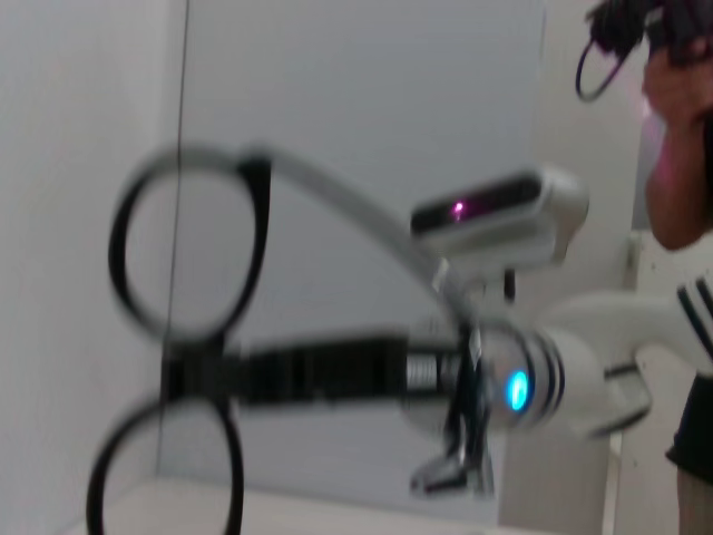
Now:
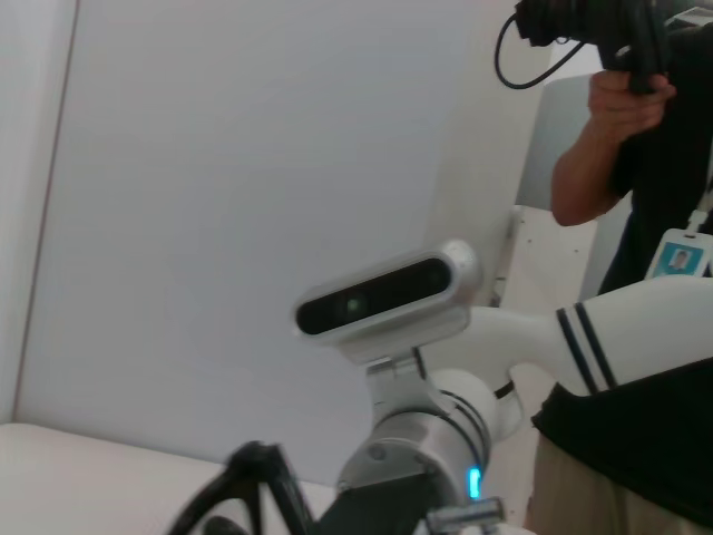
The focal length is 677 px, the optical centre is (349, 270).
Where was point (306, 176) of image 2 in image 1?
[400, 211]
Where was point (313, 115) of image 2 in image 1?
[400, 153]
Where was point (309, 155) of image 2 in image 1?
[400, 191]
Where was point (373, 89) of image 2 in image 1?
[454, 120]
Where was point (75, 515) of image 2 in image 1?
out of view
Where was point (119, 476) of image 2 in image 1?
[255, 517]
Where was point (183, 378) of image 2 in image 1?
[306, 420]
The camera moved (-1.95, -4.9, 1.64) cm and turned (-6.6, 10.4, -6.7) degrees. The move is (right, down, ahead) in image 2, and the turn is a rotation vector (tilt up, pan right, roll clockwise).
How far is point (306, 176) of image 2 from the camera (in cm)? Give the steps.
Same point in image 1: (400, 211)
Lens distortion: small
With the camera's turn undone = (400, 211) rotated by (6.6, -10.4, 6.7) degrees = (288, 130)
Parallax in y = 130 − 176 = -46 px
Pixels from centre = 130 − 270 = -140 px
Depth = (focal length × move down − pixels from centre × move ahead) / parallax = (677 × (-4.9) − (-140) × 1.64) / (-46) = (-3317.3 − (-229.6)) / (-46) = -3087.7 / (-46) = 67.1 cm
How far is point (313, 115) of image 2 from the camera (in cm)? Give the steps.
Same point in image 1: (400, 153)
Lens distortion: small
With the camera's turn undone = (400, 153) rotated by (6.6, -10.4, 6.7) degrees = (295, 70)
Parallax in y = 70 − 115 = -45 px
Pixels from centre = 70 − 270 = -200 px
Depth = (focal length × move down − pixels from centre × move ahead) / parallax = (677 × (-4.9) − (-200) × 1.64) / (-45) = (-3317.3 − (-328)) / (-45) = -2989.3 / (-45) = 66.4 cm
